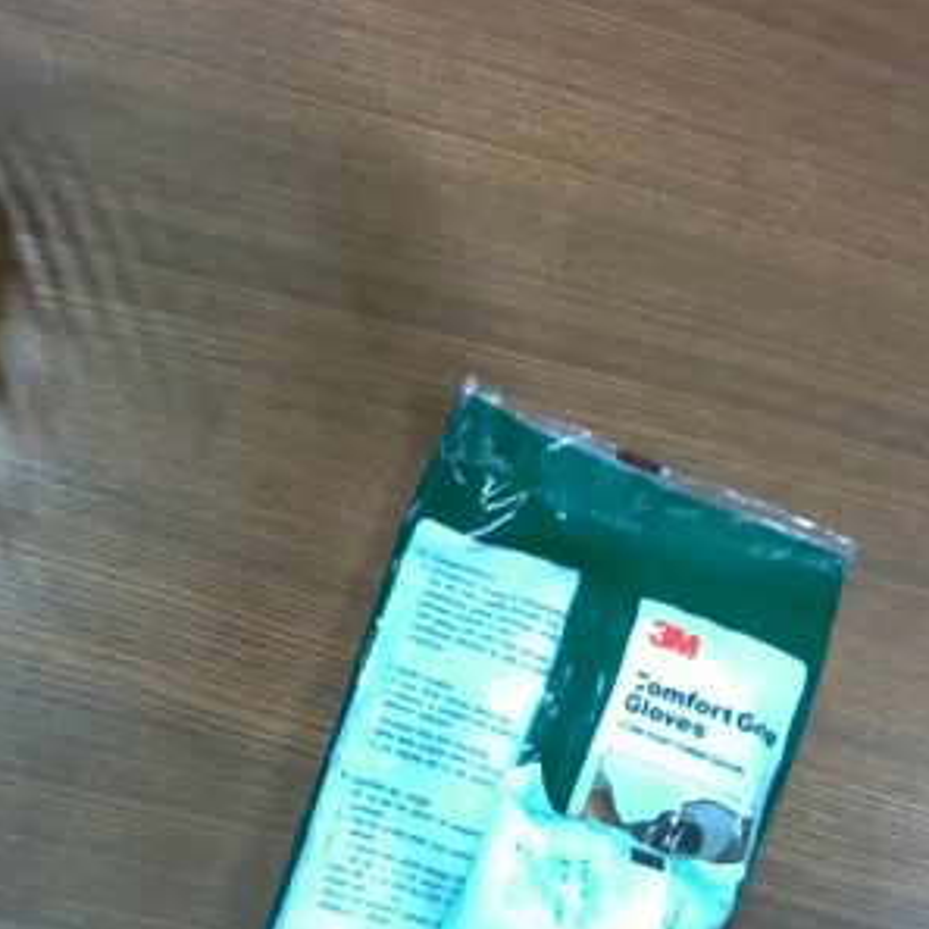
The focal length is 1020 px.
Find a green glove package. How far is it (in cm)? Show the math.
Location: (589, 661)
Opposite edges: (332, 742), (738, 880)
Span in pixels = √((738 − 332)² + (880 − 742)²) = 429 px
Actual span ≈ 12.5 cm
Depth = focal length × actual span / span in pixels = 1020 × 12.5 / 429 = 29.7 cm
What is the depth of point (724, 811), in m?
0.300
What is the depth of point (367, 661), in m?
0.296
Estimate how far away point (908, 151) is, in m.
0.355
